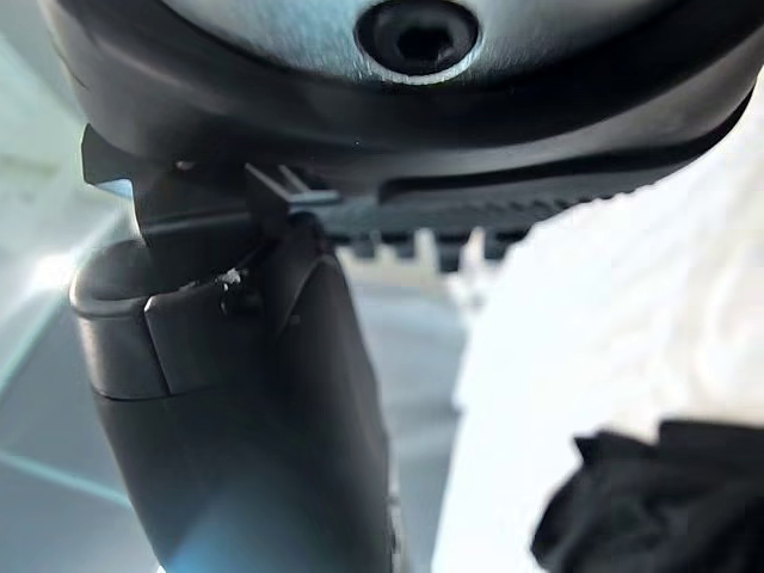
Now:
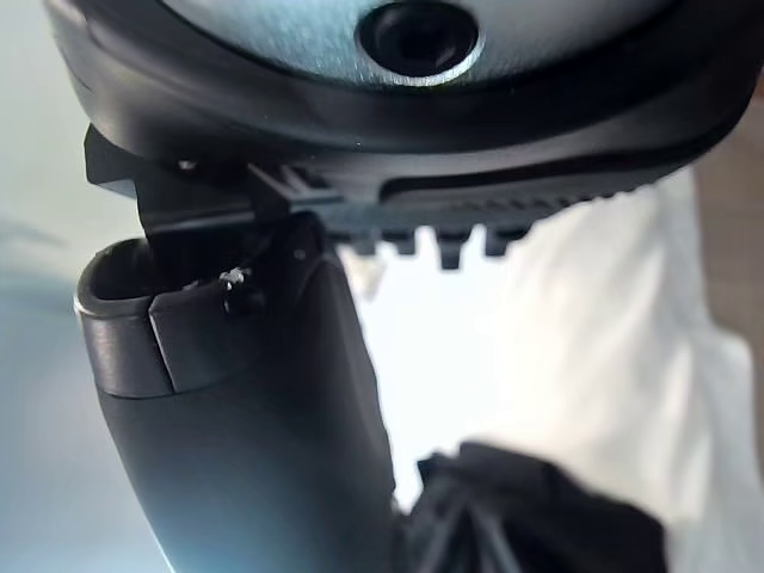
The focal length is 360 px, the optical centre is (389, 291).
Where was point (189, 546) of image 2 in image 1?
moved
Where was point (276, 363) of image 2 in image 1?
on the gripper
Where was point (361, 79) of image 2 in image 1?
moved
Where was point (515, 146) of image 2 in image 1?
on the gripper
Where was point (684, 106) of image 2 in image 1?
on the gripper
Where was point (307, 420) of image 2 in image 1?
on the gripper
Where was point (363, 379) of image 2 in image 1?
on the gripper
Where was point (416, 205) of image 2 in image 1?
on the gripper
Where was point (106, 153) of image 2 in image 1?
on the gripper
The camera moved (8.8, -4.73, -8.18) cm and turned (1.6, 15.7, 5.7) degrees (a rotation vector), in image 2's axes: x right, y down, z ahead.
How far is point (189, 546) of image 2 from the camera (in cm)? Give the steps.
In image 1: it moved, so can't triangulate
Depth by eye ≈ 6.7 cm
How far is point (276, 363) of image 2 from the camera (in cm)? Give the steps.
In image 1: it moves with the camera, so can't triangulate
Depth by eye ≈ 6.0 cm
